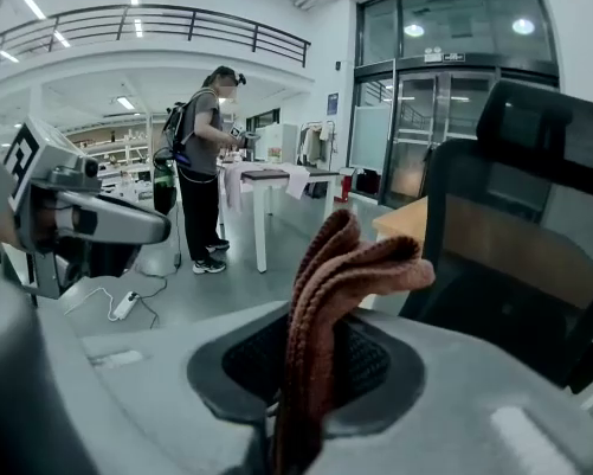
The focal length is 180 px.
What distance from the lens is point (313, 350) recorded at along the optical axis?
0.087 metres

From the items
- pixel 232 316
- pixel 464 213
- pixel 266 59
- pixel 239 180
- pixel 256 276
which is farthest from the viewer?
pixel 266 59

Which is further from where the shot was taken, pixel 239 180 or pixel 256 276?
pixel 256 276

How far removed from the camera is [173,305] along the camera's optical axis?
3.479 feet

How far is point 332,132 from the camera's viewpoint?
2.994 m

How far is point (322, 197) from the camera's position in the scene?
334.7cm

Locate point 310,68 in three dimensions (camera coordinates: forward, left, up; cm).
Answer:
(296.9, -24.9, 375.8)

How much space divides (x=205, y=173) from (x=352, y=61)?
3.587m

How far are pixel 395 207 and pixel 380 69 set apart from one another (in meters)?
2.543

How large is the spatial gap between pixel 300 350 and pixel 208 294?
4.275 feet

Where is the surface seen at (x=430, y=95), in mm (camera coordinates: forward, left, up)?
(1757, -1994, 2096)

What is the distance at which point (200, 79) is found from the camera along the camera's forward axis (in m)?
2.552

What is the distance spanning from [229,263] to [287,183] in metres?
0.847

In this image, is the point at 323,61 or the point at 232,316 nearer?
the point at 232,316

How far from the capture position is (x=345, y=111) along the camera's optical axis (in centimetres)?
279.6

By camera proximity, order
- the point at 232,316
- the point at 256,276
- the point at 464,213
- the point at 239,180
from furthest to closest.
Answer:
1. the point at 256,276
2. the point at 239,180
3. the point at 464,213
4. the point at 232,316

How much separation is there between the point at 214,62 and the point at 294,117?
2256 mm

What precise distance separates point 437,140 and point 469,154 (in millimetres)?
2738

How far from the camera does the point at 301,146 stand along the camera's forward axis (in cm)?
351.5

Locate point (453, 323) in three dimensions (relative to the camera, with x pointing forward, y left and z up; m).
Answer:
(0.275, -0.314, -0.188)

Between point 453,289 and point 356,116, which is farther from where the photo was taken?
point 356,116

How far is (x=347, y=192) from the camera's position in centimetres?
311.6

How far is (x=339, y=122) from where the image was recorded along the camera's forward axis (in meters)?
2.896
